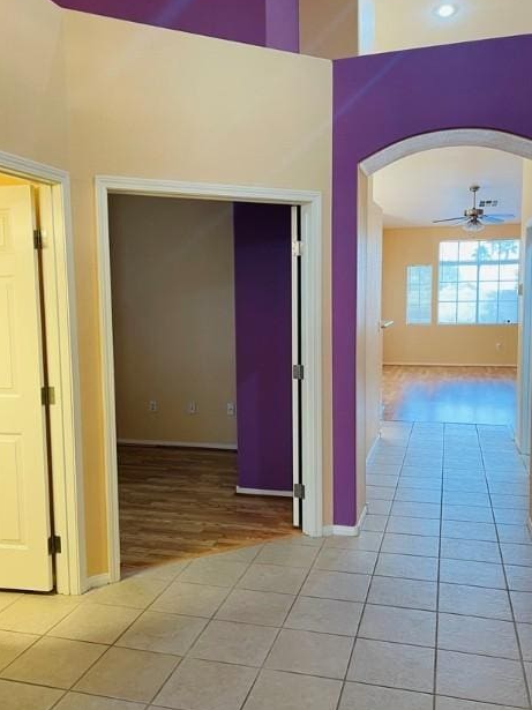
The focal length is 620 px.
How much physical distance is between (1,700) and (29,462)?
3.61 ft

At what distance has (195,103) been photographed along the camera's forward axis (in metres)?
3.32

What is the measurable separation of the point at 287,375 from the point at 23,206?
7.43 feet

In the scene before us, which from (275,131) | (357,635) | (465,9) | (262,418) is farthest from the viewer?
(465,9)

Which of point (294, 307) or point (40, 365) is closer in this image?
point (40, 365)

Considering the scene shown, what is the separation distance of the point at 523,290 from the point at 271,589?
13.0 ft

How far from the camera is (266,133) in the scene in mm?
3531

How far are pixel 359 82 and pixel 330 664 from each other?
3111mm

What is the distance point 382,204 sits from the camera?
32.2 feet

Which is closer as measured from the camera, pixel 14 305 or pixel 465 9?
pixel 14 305

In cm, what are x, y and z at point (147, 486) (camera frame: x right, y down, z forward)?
(-97, 107, 503)

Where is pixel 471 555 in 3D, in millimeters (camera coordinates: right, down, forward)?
(1202, 1176, 3639)

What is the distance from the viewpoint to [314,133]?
12.1 feet

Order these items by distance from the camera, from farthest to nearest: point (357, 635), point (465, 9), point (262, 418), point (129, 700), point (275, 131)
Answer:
1. point (465, 9)
2. point (262, 418)
3. point (275, 131)
4. point (357, 635)
5. point (129, 700)

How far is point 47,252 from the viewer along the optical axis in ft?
9.88

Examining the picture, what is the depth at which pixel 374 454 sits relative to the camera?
5962 millimetres

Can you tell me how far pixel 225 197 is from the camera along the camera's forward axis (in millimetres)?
3496

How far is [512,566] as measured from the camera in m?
3.48

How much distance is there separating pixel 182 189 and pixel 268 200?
535 mm

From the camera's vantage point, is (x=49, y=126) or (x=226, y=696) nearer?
(x=226, y=696)

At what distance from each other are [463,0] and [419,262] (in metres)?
7.02

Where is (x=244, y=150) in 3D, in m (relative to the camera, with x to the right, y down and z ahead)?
(-0.12, -1.15, 3.48)

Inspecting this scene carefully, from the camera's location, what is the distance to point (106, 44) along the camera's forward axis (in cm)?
304
